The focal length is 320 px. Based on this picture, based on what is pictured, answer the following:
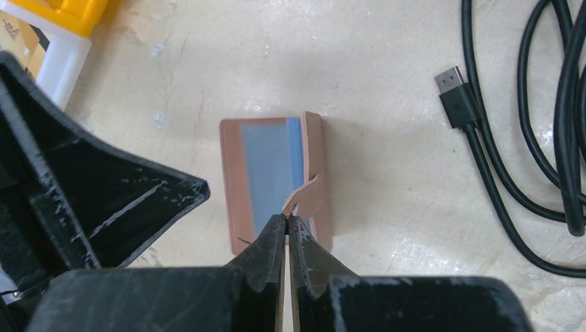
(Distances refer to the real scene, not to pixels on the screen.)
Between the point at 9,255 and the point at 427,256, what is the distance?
0.819ft

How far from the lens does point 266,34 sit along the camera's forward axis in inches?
10.96

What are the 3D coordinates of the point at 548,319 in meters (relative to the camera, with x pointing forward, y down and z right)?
(0.221, 0.108, 0.179)

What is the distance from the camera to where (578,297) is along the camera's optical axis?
0.701 feet

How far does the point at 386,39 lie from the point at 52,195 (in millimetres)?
231

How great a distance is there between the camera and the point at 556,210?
0.21 meters

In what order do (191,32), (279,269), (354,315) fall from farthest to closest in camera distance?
1. (191,32)
2. (279,269)
3. (354,315)

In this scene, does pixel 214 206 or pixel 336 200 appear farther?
pixel 214 206

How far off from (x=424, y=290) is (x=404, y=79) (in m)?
0.23

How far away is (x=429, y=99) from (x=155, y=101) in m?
0.26

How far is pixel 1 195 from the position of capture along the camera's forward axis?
116mm

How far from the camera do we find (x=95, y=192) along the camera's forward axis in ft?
0.48

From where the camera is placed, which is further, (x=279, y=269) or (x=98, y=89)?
(x=98, y=89)

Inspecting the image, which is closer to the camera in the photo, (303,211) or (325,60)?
(303,211)

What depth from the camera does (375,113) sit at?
0.824 feet

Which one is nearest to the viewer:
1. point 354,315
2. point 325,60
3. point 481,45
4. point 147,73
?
point 354,315

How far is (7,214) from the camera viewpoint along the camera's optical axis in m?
0.12

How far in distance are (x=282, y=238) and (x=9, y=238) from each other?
0.10m

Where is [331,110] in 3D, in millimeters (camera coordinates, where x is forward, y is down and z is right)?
(263, -45, 32)

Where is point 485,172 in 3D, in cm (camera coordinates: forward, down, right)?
(21.7, 0.5, 13.2)

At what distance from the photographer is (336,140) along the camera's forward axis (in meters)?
0.27

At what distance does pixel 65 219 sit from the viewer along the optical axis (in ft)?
0.43

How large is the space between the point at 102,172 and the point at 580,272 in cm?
29.0
